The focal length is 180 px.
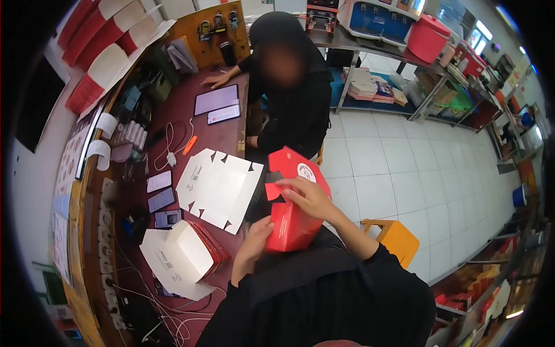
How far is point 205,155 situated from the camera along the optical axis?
0.717 meters

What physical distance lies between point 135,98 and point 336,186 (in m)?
1.636

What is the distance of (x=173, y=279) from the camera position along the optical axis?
0.386m

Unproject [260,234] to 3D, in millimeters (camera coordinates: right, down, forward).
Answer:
(-51, 120, 371)

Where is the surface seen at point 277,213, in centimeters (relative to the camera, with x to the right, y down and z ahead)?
(-1.5, 7.9, 40.2)

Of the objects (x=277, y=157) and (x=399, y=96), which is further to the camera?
(x=399, y=96)

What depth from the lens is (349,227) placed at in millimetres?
359

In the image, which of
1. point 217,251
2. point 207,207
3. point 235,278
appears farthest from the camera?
point 207,207

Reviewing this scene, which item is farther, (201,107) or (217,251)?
(201,107)

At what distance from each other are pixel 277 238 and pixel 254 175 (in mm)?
362

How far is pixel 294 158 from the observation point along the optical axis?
1.625ft

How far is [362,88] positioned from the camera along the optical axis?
1387 millimetres

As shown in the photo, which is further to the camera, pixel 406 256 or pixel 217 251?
pixel 406 256

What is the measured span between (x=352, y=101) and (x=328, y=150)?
1.978 ft

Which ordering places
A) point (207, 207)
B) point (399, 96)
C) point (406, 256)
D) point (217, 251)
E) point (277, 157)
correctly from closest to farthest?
point (277, 157)
point (217, 251)
point (207, 207)
point (406, 256)
point (399, 96)

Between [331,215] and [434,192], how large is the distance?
5.832 ft

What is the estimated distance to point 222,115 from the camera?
2.539 feet

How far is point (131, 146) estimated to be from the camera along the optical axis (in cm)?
64.1

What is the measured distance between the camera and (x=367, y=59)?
200.1cm

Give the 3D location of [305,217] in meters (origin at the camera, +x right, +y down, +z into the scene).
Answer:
(0.055, 0.100, 0.447)

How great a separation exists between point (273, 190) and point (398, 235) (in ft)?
2.835

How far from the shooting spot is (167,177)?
69.1 cm

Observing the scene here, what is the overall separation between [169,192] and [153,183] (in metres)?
0.116
